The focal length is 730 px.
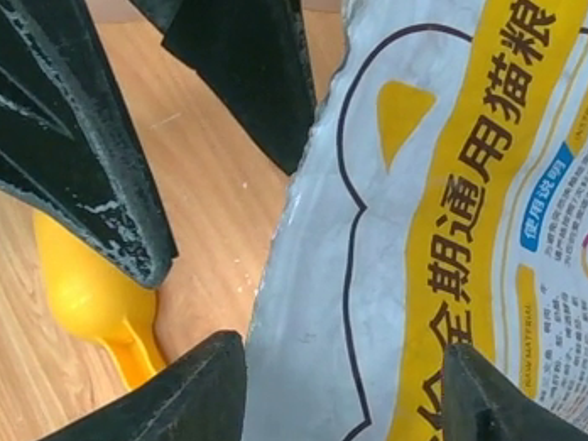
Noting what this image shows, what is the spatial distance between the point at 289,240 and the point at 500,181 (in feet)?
0.241

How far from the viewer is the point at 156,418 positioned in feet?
0.337

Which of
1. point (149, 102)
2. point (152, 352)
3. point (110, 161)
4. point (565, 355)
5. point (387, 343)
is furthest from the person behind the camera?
point (149, 102)

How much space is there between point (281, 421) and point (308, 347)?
0.017 meters

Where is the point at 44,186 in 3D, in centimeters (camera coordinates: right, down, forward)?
(-5.3, -0.7, 16.3)

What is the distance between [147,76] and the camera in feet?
1.629

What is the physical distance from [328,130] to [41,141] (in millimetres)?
60

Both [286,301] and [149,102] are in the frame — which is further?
[149,102]

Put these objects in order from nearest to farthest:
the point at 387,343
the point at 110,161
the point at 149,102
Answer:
the point at 110,161, the point at 387,343, the point at 149,102

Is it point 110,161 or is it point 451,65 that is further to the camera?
point 451,65

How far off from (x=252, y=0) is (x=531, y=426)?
137mm

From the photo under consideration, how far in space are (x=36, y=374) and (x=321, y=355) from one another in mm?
365

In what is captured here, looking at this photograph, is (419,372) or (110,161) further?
(419,372)

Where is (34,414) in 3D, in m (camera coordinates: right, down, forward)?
(-0.163, 0.124, 0.470)

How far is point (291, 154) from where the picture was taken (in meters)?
0.205

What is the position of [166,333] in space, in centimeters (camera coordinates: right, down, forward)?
(-7.8, 7.1, 45.8)

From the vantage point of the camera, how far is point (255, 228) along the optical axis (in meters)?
0.457

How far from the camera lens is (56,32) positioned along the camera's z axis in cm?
13.6

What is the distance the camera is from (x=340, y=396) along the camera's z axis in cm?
15.9

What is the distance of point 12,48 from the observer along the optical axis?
0.147 metres

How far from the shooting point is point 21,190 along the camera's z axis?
0.163 metres

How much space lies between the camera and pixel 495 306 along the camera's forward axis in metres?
0.198

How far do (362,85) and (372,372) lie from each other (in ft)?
0.214
